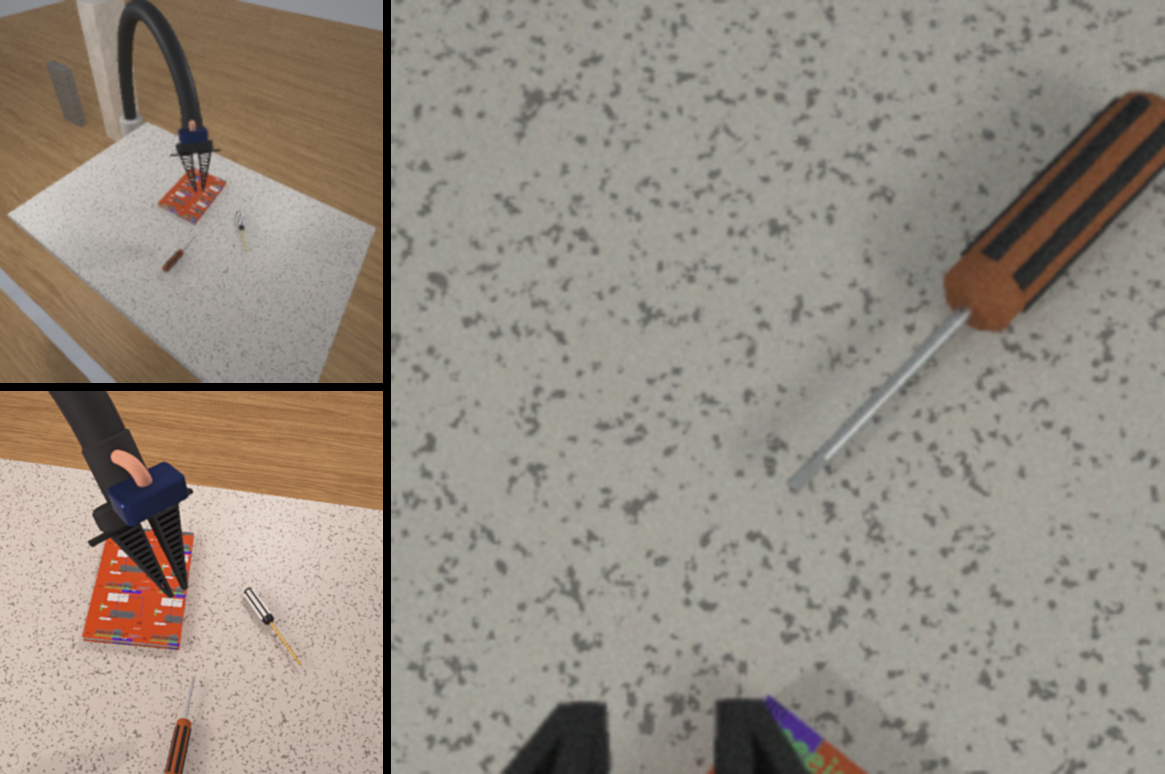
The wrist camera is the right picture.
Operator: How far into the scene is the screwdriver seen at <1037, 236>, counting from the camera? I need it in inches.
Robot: It's roughly 11.3 inches from the lens.
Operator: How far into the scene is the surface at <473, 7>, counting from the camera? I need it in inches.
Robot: It's roughly 13.2 inches from the lens.
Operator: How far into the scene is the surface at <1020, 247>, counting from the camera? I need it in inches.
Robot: It's roughly 11.3 inches from the lens.
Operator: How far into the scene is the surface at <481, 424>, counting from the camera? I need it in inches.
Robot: It's roughly 11.7 inches from the lens.
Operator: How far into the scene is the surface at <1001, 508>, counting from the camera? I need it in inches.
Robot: It's roughly 11.3 inches from the lens.
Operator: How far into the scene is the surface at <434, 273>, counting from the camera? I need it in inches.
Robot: It's roughly 12.2 inches from the lens.
